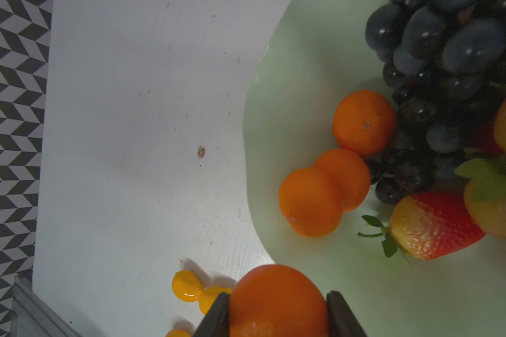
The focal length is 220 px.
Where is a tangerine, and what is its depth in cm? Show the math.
Pixel: (277, 306)
Opposite edges: (229, 316), (327, 316)
Size in pixels = 327 - 229 = 98 px
Real size ≈ 3.6 cm
Depth = focal length × real size / size in pixels = 220 × 3.6 / 98 = 8.1 cm
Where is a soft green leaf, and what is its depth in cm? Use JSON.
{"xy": [371, 220], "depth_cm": 15.6}
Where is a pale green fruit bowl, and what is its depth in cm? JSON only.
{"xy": [472, 308], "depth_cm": 11.9}
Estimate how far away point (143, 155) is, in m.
0.263
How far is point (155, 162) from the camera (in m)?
0.255
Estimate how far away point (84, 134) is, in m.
0.311
